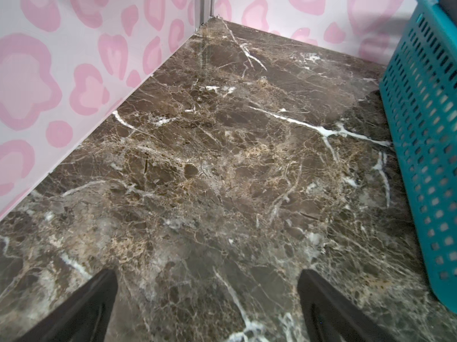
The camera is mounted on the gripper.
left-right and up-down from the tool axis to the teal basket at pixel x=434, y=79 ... Right: 8.3in; up: 3.1in.
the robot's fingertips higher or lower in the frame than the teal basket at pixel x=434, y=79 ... Lower.
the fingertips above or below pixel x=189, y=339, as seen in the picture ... Above.
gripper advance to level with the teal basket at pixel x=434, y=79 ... 5.2in.
